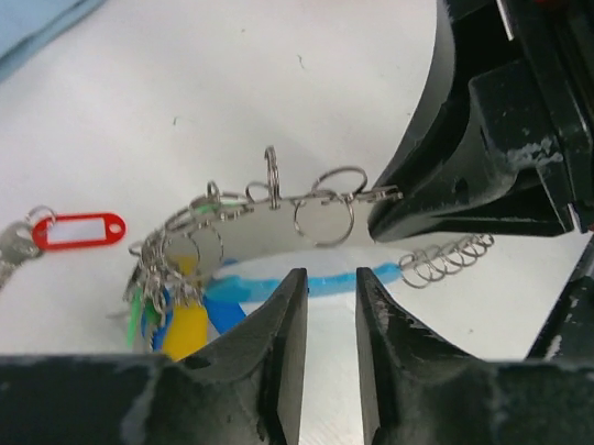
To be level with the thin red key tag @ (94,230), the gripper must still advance eighty millimetres.
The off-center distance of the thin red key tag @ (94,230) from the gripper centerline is one hundred forty-three millimetres to the left.
